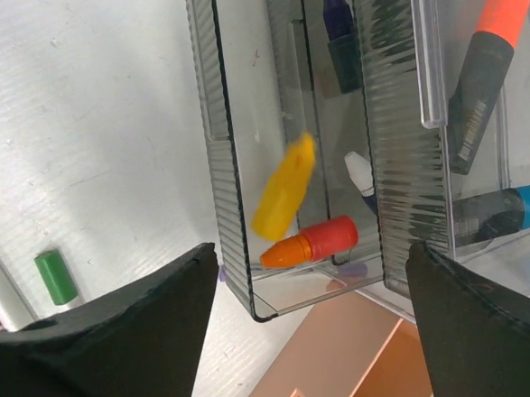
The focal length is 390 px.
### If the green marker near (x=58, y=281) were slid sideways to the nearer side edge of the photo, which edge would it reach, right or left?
left

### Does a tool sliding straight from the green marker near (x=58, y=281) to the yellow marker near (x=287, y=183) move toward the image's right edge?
yes

